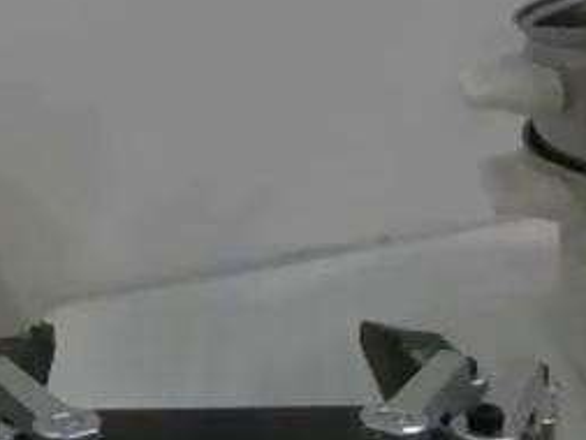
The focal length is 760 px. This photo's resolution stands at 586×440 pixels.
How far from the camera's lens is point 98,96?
2.318ft

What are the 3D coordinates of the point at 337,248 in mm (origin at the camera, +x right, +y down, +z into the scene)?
(39, 27, 763)

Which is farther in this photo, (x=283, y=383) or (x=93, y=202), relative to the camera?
(x=93, y=202)

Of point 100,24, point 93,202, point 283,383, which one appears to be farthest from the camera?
point 93,202

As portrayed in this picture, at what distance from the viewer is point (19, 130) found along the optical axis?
713 millimetres

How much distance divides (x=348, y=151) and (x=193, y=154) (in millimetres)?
147

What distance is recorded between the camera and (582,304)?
0.461 m

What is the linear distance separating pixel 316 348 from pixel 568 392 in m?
0.175

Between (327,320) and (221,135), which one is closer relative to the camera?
(327,320)

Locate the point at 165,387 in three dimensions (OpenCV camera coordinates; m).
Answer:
(-0.096, 0.123, 0.564)

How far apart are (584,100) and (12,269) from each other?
1.878 feet

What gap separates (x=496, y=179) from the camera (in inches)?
18.61

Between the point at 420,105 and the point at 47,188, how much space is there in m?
0.368

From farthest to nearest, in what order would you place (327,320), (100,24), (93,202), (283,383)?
(93,202)
(100,24)
(327,320)
(283,383)

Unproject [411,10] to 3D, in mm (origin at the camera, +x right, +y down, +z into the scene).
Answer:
(103, -189, 697)

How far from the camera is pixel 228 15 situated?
2.263 feet

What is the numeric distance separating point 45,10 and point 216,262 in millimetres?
297

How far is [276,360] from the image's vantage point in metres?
0.578

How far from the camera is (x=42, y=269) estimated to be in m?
0.759

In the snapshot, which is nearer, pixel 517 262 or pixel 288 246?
pixel 517 262

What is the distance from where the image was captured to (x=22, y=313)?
0.772m

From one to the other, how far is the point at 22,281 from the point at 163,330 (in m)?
0.200

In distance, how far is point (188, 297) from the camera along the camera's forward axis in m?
0.713
